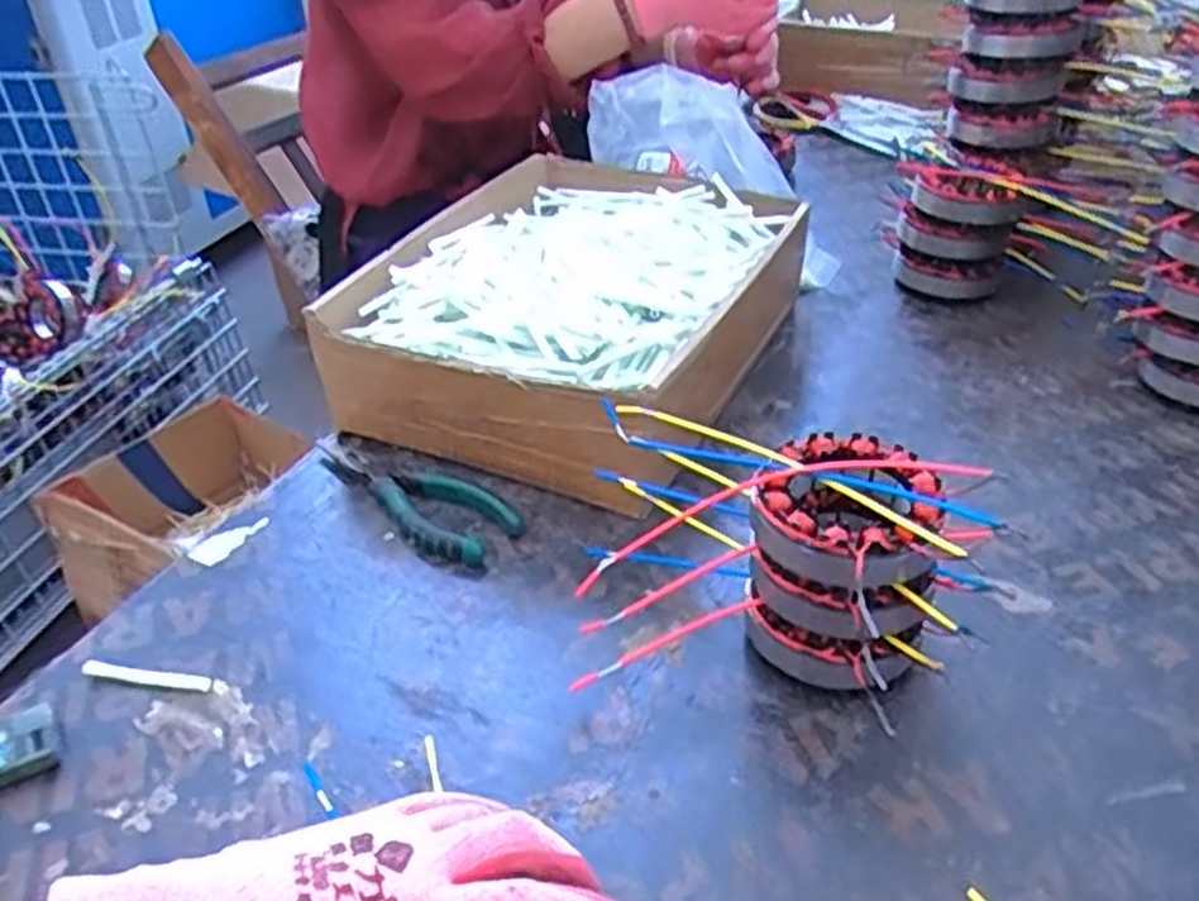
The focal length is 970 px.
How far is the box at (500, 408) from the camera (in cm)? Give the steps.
Edges: (310, 304), (715, 421)
True size ≈ 30.9 cm
Apparent size = √((715 - 310)² + (421 - 304)²) = 422 px
Distance from the camera = focal length · true size / apparent size = 970 · 30.9 / 422 = 71.0 cm
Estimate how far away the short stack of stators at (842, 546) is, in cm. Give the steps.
Edges: (829, 433), (829, 690)
True size ≈ 12.5 cm
Apparent size = 690 - 433 = 257 px
Distance from the camera = focal length · true size / apparent size = 970 · 12.5 / 257 = 47.2 cm
